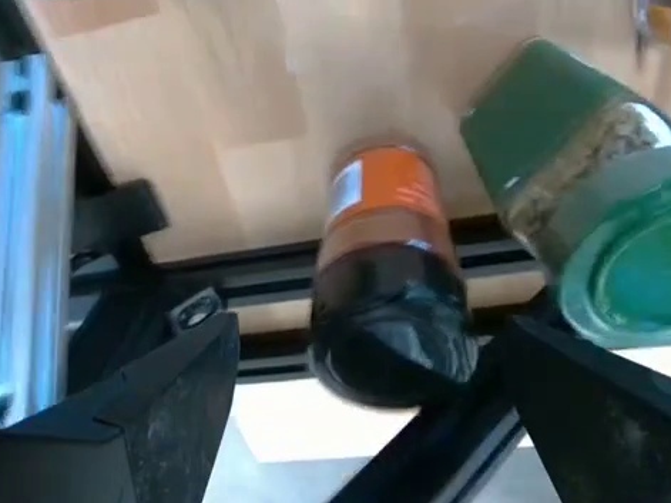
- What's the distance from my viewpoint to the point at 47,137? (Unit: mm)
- About 181 mm
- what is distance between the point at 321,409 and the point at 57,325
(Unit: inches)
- About 6.8 in
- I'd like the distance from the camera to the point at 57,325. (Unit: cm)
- About 17.2 cm
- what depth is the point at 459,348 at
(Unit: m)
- About 0.128 m
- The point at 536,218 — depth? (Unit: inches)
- About 4.9 in
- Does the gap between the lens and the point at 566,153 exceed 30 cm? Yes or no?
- No
